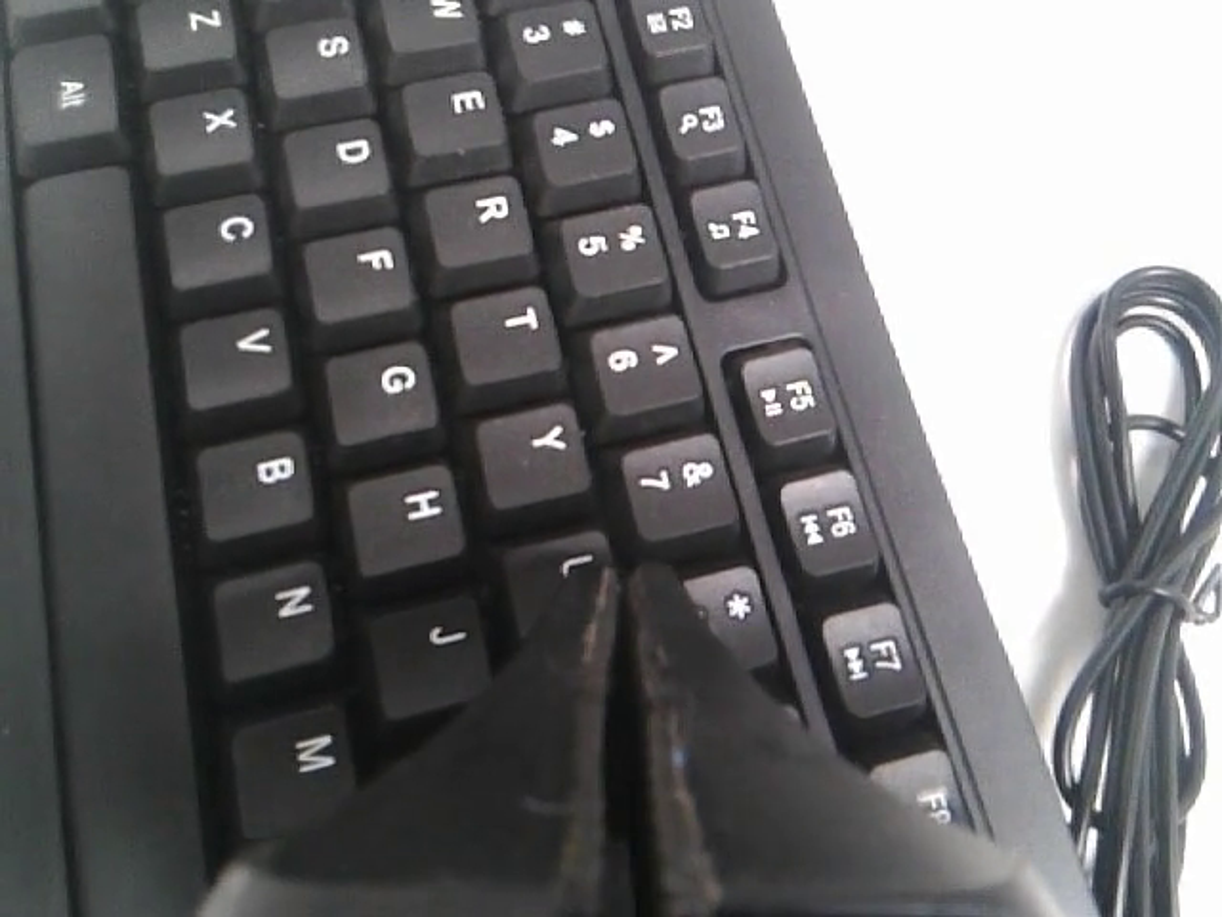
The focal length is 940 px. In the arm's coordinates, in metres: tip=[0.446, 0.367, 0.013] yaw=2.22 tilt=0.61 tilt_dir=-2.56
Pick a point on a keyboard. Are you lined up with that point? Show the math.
Keyboard: at (382, 289)
Going straight down, the gripper lands at: (617, 683)
Error right in the picture: about -0.035 m
Error up in the picture: about 0.057 m
Picture right, in the arm's axes = (cos(yaw), sin(yaw)) = (cos(2.22), sin(2.22)) = (-0.605, 0.797)
Picture up, in the arm's axes = (-sin(yaw), cos(yaw)) = (-0.797, -0.605)
Move = error right * picture right + error up * picture up = -0.035 * (-0.605, 0.797) + 0.057 * (-0.797, -0.605) = (-0.024, -0.062) m
Goal = tip + move = (0.446, 0.367) + (-0.024, -0.062) = (0.422, 0.305) m
Length of the move = sqrt((-0.024)^2 + (-0.062)^2) = 0.066 m
Lined up (within 0.02 m)? 0.066 >= 0.02, so no
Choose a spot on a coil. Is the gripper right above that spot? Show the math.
Coil: at (1142, 575)
Going straight down, the gripper lands at: (617, 683)
Error right in the picture: about 0.085 m
Error up in the picture: about 0.017 m
Picture right, in the arm's axes = (cos(yaw), sin(yaw)) = (cos(2.22), sin(2.22)) = (-0.605, 0.797)
Picture up, in the arm's axes = (-sin(yaw), cos(yaw)) = (-0.797, -0.605)
Move = error right * picture right + error up * picture up = 0.085 * (-0.605, 0.797) + 0.017 * (-0.797, -0.605) = (-0.065, 0.057) m
Goal = tip + move = (0.446, 0.367) + (-0.065, 0.057) = (0.381, 0.424) m
Length of the move = sqrt((-0.065)^2 + 0.057^2) = 0.086 m
Lined up (within 0.02 m)? 0.086 >= 0.02, so no
